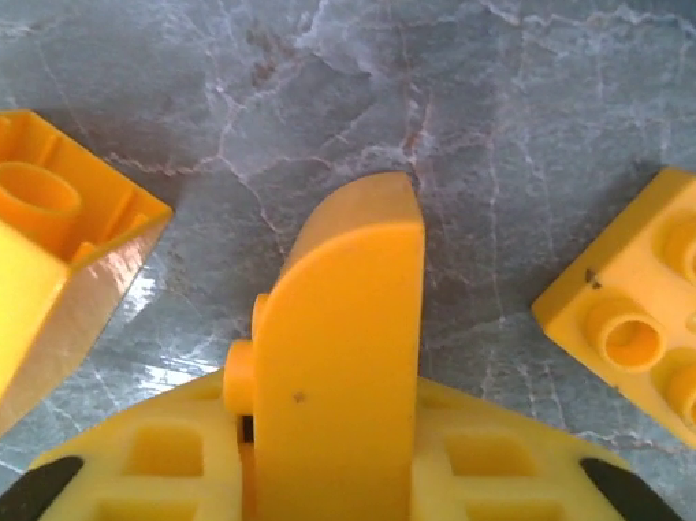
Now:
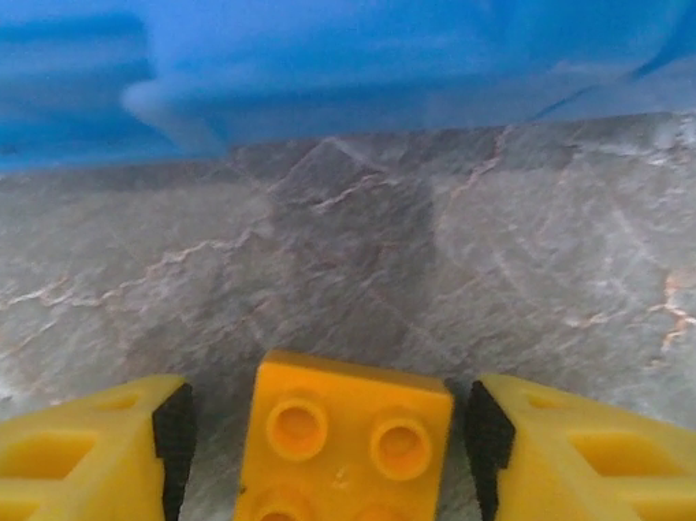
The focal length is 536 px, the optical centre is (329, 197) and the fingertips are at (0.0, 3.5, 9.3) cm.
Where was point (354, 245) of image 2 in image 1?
out of view
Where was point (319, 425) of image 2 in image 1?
out of view
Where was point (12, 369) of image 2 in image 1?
[385, 47]
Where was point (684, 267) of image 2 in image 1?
out of view
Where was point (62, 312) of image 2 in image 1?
[471, 12]
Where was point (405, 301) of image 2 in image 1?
out of view
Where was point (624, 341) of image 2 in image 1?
out of view
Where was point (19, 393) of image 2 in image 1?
[381, 74]
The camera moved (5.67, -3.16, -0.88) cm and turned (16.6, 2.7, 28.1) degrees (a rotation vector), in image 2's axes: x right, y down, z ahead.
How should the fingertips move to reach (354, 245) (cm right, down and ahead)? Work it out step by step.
Same point in image 1: out of view, so can't triangulate
Estimated depth ≈ 9.5 cm
Right of the camera = (x - centre x) · depth / focal length = (354 - 329) · 9.5 / 536 = 0.4 cm
Down from the camera = (y - centre y) · depth / focal length = (245 - 197) · 9.5 / 536 = 0.9 cm
Offset = (right, down, depth) - fingertips = (0.4, 0.9, 9.5) - (0.0, 3.5, 9.3) = (0.4, -2.6, 0.2) cm
Between the fingers? no
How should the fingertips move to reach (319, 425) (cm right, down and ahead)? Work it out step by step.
Same point in image 1: out of view, so can't triangulate
Estimated depth ≈ 8.1 cm
Right of the camera = (x - centre x) · depth / focal length = (319 - 329) · 8.1 / 536 = -0.2 cm
Down from the camera = (y - centre y) · depth / focal length = (425 - 197) · 8.1 / 536 = 3.4 cm
Offset = (right, down, depth) - fingertips = (-0.2, 3.4, 8.1) - (0.0, 3.5, 9.3) = (-0.2, -0.1, -1.2) cm
Between the fingers? yes
